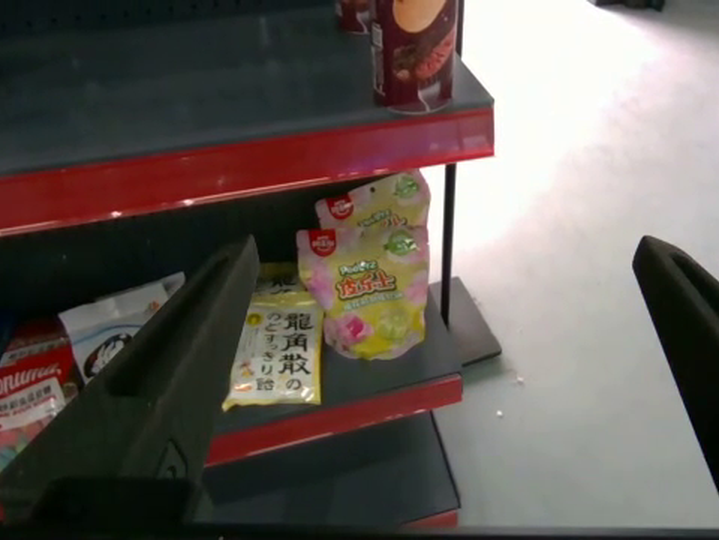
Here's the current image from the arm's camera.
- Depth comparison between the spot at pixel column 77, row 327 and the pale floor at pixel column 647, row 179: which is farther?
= pale floor at pixel column 647, row 179
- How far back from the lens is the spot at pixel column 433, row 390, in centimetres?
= 70.5
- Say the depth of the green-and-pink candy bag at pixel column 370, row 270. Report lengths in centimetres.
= 64.5
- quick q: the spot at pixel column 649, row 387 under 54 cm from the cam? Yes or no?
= no
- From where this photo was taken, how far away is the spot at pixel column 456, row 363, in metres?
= 0.724
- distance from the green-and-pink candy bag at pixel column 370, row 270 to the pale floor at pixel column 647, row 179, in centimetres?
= 172.0
